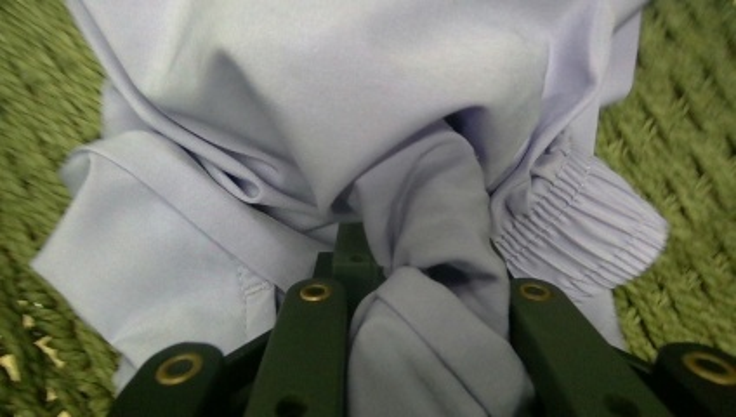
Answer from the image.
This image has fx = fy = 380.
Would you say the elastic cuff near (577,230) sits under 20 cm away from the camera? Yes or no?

yes

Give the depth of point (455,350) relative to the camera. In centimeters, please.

about 6.3 cm

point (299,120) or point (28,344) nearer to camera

point (299,120)

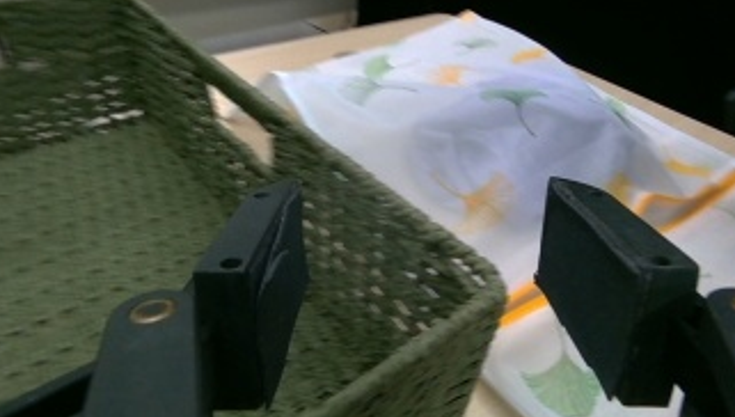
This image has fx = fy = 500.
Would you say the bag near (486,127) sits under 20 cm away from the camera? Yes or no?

no

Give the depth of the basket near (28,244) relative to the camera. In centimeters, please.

about 31.5 cm

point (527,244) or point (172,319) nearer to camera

point (172,319)

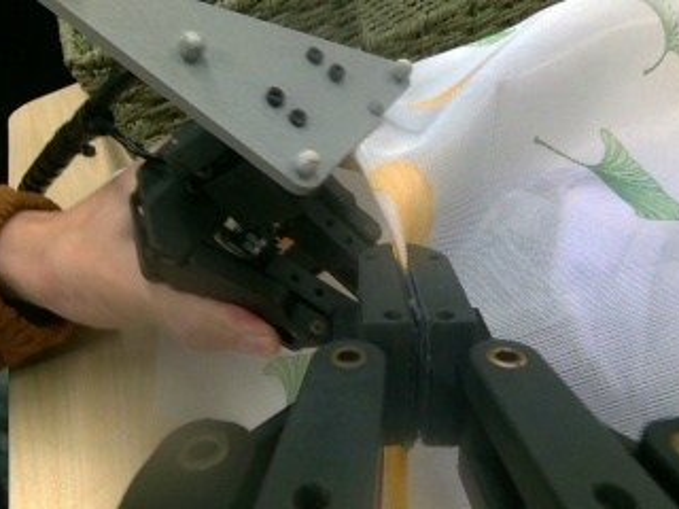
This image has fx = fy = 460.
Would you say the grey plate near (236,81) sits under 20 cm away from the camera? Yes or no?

yes

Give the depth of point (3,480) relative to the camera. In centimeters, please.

about 31.0 cm

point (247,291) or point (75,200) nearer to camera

point (247,291)

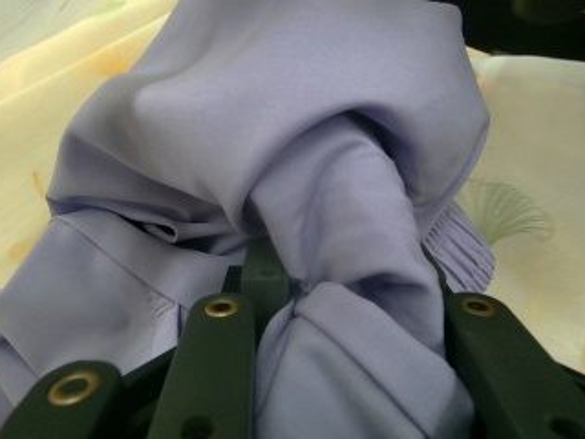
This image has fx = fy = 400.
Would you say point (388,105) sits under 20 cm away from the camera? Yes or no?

yes

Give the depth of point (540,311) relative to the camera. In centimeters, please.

about 19.5 cm

